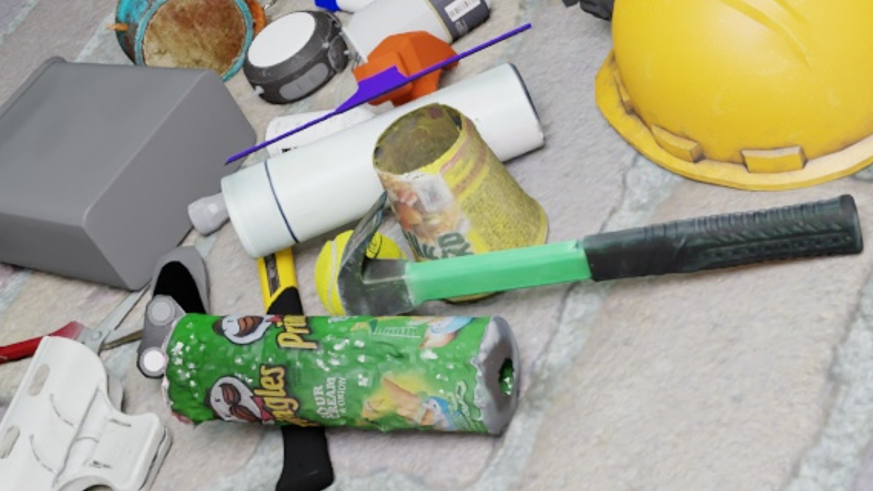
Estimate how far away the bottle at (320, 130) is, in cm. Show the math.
Edge pixels: (265, 149), (374, 112)
Real size parallel to the image plane ≈ 9.2 cm
Size in pixels = √((374 - 265)² + (149 - 112)²) = 115 px
Focal length ≈ 1410 px
Depth = focal length × real size / size in pixels = 1410 × 9.2 / 115 = 112.8 cm
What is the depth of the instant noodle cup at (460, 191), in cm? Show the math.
Edge pixels: (416, 108), (489, 253)
Real size parallel to the image plane ≈ 10.8 cm
Size in pixels = √((489 - 416)² + (253 - 108)²) = 162 px
Depth = focal length × real size / size in pixels = 1410 × 10.8 / 162 = 94.0 cm
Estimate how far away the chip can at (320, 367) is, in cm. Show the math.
Edge pixels: (165, 369), (518, 376)
Real size parallel to the image plane ≈ 22.1 cm
Size in pixels = √((518 - 165)² + (376 - 369)²) = 353 px
Depth = focal length × real size / size in pixels = 1410 × 22.1 / 353 = 88.3 cm
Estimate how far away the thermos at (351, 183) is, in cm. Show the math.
Edge pixels: (228, 222), (534, 102)
Real size parallel to the image plane ≈ 23.7 cm
Size in pixels = √((534 - 228)² + (222 - 102)²) = 329 px
Depth = focal length × real size / size in pixels = 1410 × 23.7 / 329 = 101.6 cm
